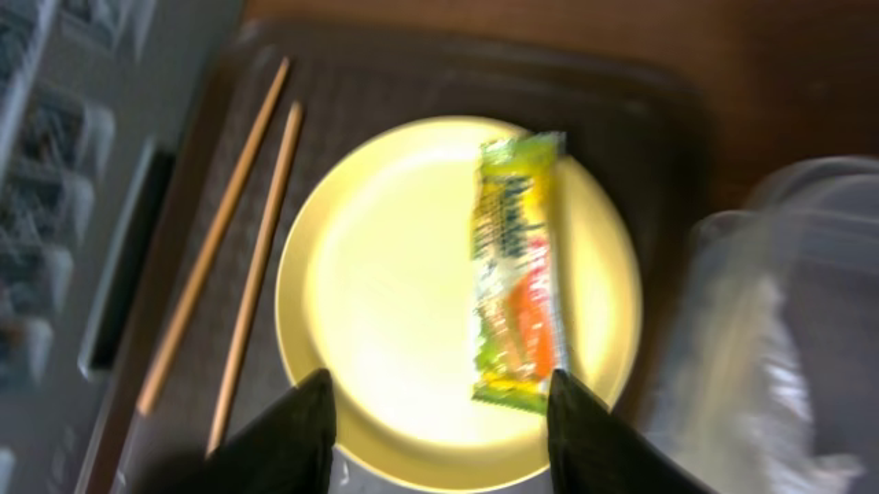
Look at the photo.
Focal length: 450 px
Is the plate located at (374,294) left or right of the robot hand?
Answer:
Left.
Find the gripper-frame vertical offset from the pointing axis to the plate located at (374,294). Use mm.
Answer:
Down by 60 mm.
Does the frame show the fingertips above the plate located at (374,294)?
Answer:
No.
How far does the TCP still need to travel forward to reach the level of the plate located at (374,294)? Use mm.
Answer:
Approximately 147 mm.
